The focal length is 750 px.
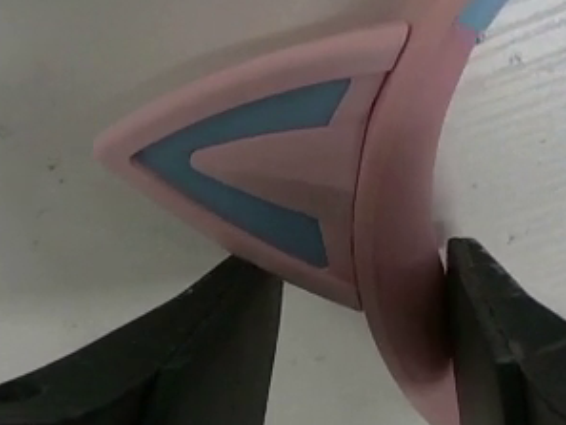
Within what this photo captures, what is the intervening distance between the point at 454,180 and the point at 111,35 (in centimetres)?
7.0

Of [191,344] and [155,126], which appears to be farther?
[155,126]

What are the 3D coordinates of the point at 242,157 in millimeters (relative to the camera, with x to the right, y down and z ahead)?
(-6, -9, 120)

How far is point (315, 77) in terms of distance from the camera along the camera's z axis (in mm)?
112

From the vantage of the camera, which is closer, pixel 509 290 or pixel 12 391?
pixel 12 391

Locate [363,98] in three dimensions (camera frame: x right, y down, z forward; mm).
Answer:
(12, -17, 112)

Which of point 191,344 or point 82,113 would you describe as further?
point 82,113

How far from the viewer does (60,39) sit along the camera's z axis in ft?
0.44

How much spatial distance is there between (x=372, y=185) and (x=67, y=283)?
7.7 centimetres

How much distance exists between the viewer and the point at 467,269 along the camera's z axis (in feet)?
0.39

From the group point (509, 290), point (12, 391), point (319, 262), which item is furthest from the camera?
point (319, 262)

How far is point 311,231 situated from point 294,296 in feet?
0.14

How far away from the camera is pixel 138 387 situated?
0.08 metres

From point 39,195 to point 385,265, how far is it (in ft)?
0.23

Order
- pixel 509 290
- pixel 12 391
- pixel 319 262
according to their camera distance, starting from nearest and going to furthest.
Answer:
pixel 12 391
pixel 509 290
pixel 319 262

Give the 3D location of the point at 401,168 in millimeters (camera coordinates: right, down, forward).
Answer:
(19, -7, 117)

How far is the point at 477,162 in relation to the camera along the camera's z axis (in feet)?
0.48

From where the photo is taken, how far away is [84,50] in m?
0.14

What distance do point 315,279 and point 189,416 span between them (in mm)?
50

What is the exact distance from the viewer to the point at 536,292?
165mm

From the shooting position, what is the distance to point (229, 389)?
0.341ft

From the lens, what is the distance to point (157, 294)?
16.6 cm
